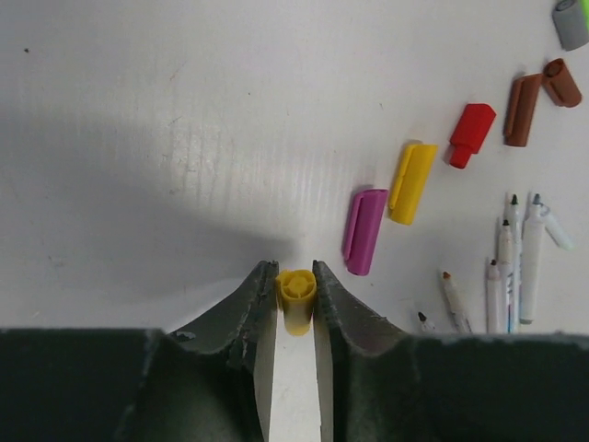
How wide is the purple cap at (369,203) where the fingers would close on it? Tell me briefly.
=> About 14 millimeters across.
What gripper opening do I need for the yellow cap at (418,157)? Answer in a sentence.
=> That'd be about 14 millimeters.
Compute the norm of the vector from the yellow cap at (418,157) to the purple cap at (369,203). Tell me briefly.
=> About 36 millimeters.
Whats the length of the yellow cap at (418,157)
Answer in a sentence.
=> I'd say 39 millimeters.
